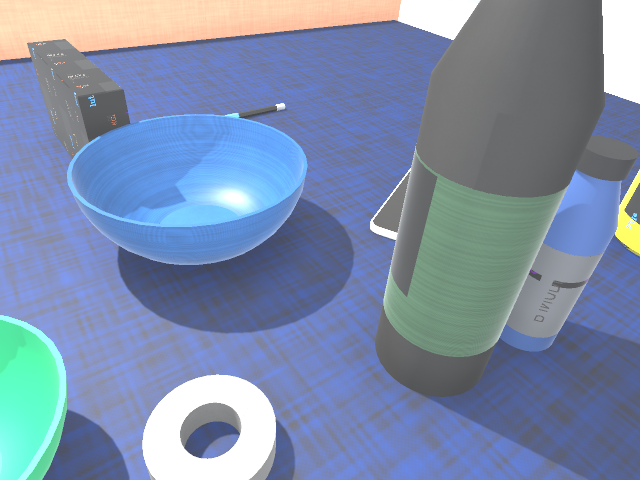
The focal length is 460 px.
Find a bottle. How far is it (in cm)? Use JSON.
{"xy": [571, 245], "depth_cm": 27.3}
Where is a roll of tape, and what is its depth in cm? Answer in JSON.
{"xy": [202, 410], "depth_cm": 26.1}
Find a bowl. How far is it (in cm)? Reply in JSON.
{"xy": [189, 186], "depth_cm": 44.8}
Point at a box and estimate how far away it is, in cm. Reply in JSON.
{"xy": [76, 94], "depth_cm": 38.0}
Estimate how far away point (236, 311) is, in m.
0.341
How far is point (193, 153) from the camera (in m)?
0.451
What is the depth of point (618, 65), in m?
2.182
